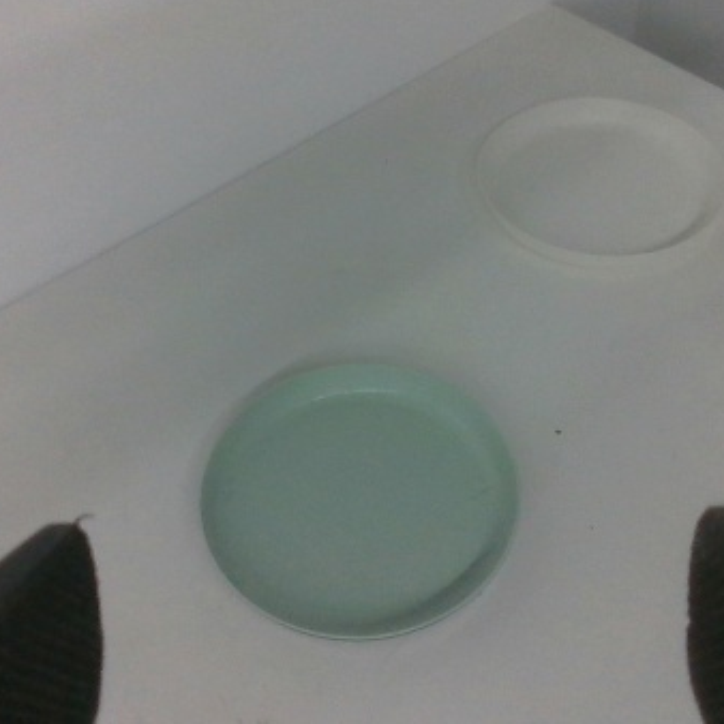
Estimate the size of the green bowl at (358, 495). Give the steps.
Real size ≈ 18.6 cm
Opposite edges: (202, 501), (517, 501)
Size in the image = 517 - 202 = 315 px
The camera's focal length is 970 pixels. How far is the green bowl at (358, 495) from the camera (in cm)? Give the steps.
Distance = focal length · real size / size in the image = 970 · 18.6 / 315 = 57.3 cm
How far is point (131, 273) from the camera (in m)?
0.712
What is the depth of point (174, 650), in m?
0.529
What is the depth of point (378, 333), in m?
0.662
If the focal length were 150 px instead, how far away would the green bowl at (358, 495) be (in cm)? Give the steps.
Distance = focal length · real size / size in the image = 150 · 18.6 / 315 = 8.9 cm
